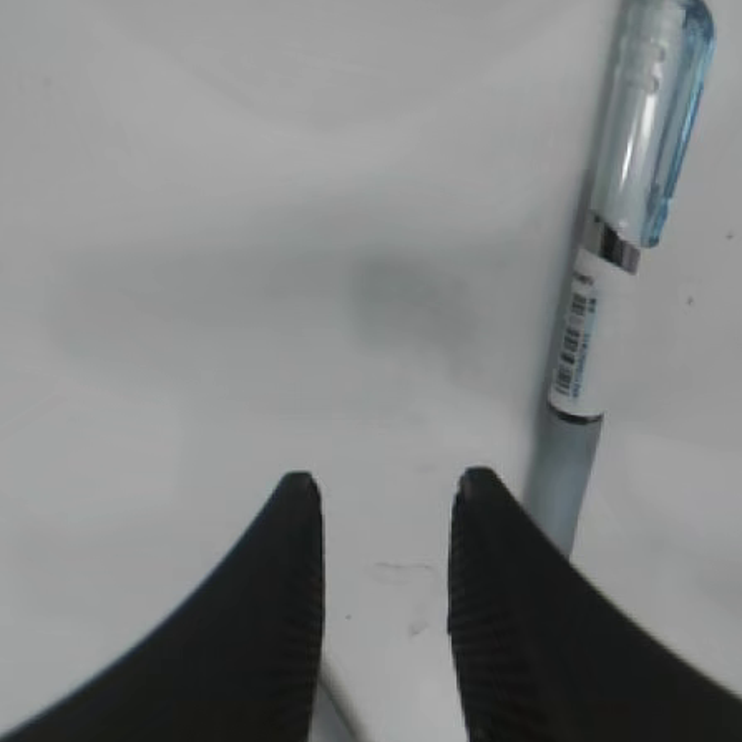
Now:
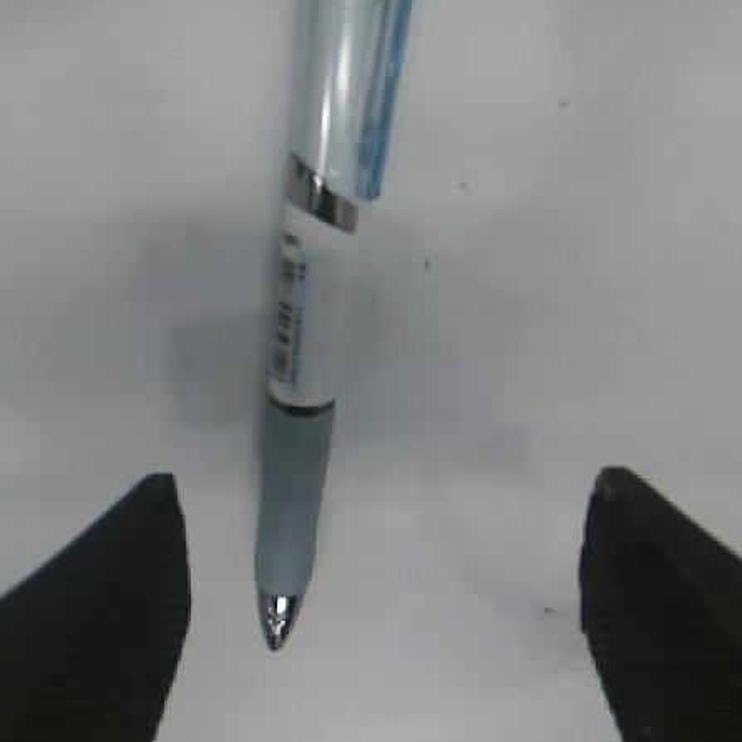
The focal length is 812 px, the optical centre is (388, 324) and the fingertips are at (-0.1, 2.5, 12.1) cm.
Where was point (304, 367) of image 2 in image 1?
[584, 384]
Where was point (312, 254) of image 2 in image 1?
[601, 291]
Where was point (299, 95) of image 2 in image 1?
[601, 164]
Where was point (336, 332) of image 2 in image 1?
[612, 355]
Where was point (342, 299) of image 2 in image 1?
[622, 328]
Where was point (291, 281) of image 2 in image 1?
[581, 312]
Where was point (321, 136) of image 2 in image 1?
[617, 196]
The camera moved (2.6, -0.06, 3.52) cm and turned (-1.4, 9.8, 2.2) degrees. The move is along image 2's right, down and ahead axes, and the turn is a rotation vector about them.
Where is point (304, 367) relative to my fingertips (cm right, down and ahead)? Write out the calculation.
Same point in image 1: (584, 384)
Lens distortion: small
With the camera's turn undone = (584, 384) rotated by (1.4, -9.8, -2.2) degrees = (443, 358)
Parallax in x = 443 - 304 = 139 px
Pixels from centre = 443 - 388 = 55 px
Depth = (focal length * move right - pixels from centre * move ahead) / parallax = (812 * 2.6 - 55 * 3.52) / 139 = (2111.2 - 193.6) / 139 = 1917.6 / 139 = 13.8 cm
Right of the camera = (x - centre x) * depth / focal length = (304 - 388) * 13.8 / 812 = -1.4 cm
Down from the camera = (y - centre y) * depth / focal length = (367 - 324) * 13.8 / 812 = 0.7 cm
From the fingertips = (right, down, depth) - fingertips = (-1.4, 0.7, 13.8) - (-0.1, 2.5, 12.1) = (-1.3, -1.8, 1.7) cm
Between the fingers? no
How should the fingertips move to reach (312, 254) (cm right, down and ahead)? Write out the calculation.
Same point in image 1: (601, 291)
Lens distortion: small
With the camera's turn undone = (601, 291) rotated by (1.4, -9.8, -2.2) degrees = (456, 267)
Parallax in x = 456 - 312 = 144 px
Pixels from centre = 456 - 388 = 68 px
Depth = (focal length * move right - pixels from centre * move ahead) / parallax = (812 * 2.6 - 68 * 3.52) / 144 = (2111.2 - 239.36) / 144 = 1871.84 / 144 = 13.0 cm
Right of the camera = (x - centre x) * depth / focal length = (312 - 388) * 13.0 / 812 = -1.2 cm
Down from the camera = (y - centre y) * depth / focal length = (254 - 324) * 13.0 / 812 = -1.1 cm
From the fingertips = (right, down, depth) - fingertips = (-1.2, -1.1, 13.0) - (-0.1, 2.5, 12.1) = (-1.1, -3.6, 0.9) cm
Between the fingers? no
